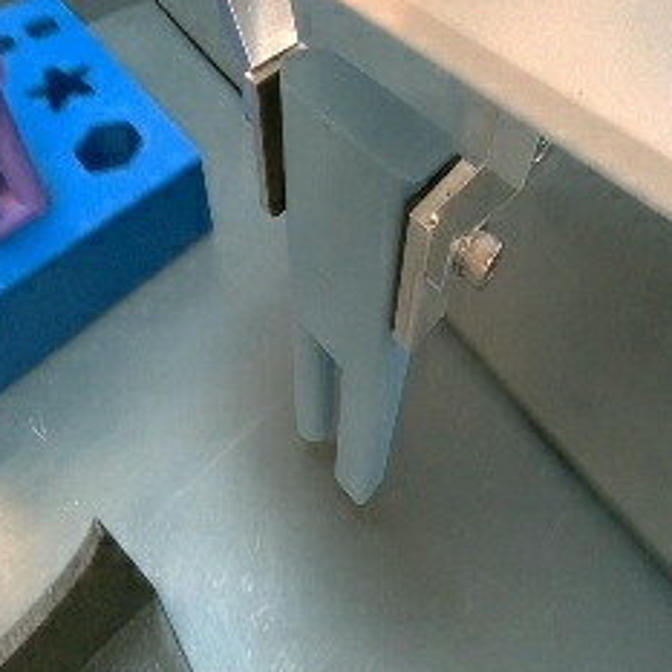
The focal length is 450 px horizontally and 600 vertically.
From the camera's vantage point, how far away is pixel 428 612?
0.223 metres

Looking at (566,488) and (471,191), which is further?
(566,488)

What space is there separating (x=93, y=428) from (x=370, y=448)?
6.73 inches

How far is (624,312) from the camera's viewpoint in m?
0.242

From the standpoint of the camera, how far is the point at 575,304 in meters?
0.255

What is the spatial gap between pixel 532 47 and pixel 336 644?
0.207 m

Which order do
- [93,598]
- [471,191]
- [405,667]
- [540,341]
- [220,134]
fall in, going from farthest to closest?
[220,134] → [540,341] → [405,667] → [93,598] → [471,191]

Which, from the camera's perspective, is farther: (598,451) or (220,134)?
(220,134)

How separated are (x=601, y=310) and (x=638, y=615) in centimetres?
11.9

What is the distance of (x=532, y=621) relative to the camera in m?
0.224

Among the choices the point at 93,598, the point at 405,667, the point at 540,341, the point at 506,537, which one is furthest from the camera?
the point at 540,341

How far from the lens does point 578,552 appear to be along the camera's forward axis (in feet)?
0.790

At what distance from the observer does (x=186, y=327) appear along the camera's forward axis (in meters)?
0.292

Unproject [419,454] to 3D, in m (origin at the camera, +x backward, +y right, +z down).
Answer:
(-0.261, 0.048, 0.051)

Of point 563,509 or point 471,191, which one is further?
point 563,509

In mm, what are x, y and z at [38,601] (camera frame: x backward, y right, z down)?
(-159, -108, 72)

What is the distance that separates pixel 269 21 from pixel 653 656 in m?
0.270

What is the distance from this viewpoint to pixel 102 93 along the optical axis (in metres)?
0.316

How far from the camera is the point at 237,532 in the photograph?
0.235m

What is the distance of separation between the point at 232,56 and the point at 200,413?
0.266 m

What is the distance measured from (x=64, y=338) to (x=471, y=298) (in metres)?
0.258

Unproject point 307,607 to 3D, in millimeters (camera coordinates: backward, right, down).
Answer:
(-222, -14, 101)

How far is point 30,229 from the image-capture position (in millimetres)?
255
